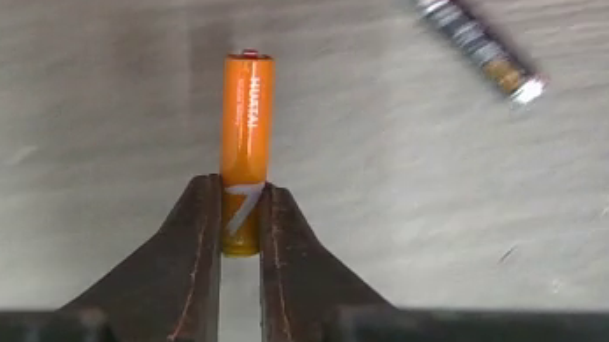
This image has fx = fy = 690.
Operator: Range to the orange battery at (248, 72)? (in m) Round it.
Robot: 0.14 m
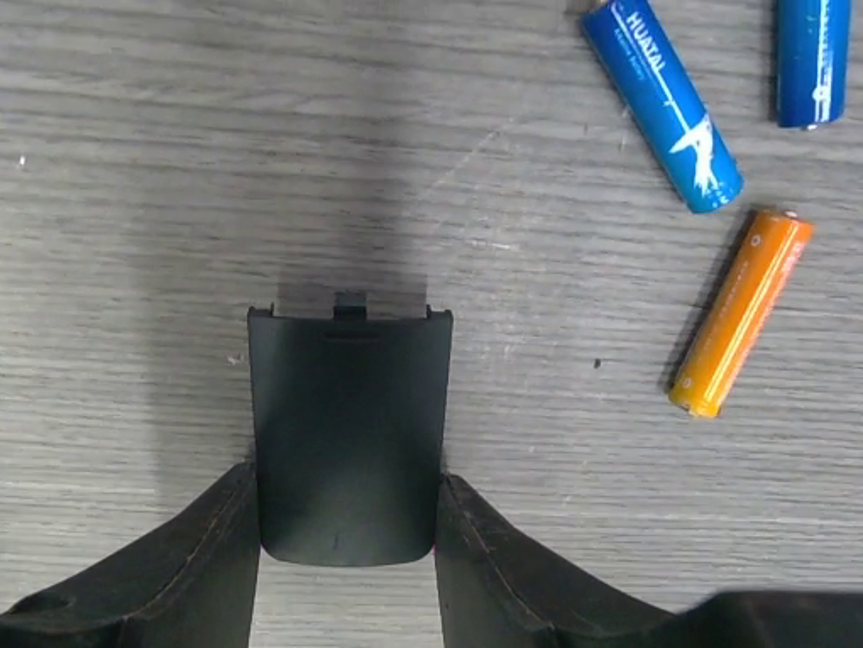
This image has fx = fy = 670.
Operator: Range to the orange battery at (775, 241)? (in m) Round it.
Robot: 0.12 m
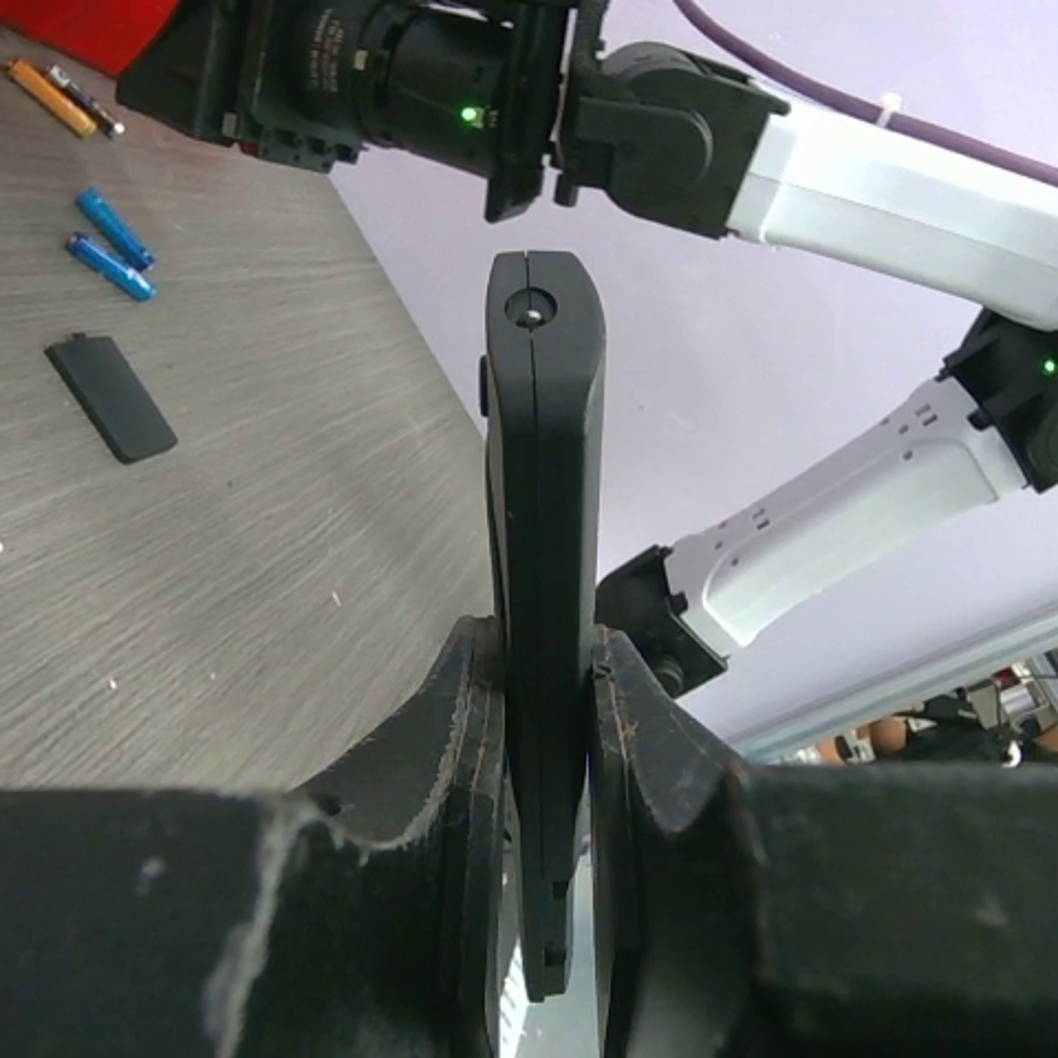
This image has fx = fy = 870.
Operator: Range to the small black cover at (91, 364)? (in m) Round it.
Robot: 0.37 m
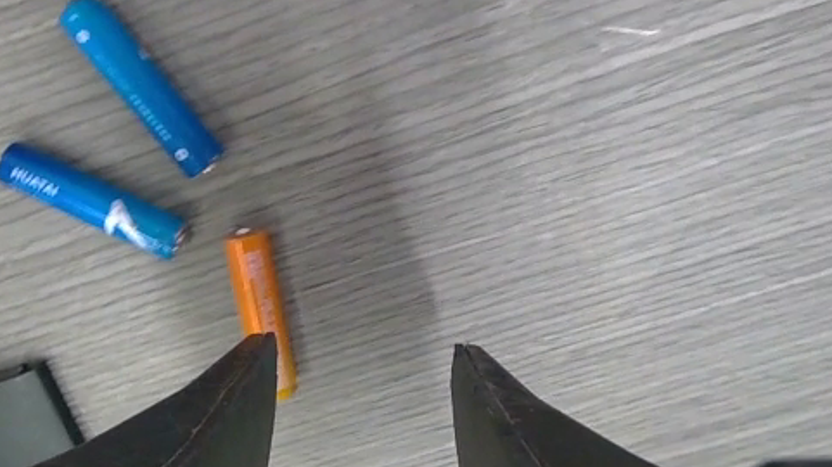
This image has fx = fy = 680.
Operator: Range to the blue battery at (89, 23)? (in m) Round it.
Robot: 0.14 m
